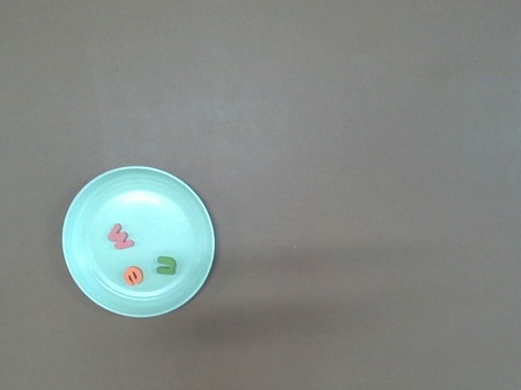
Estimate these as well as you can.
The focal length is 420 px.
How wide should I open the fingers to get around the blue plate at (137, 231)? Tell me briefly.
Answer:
Measured across, the blue plate at (137, 231) comes to 20 cm.
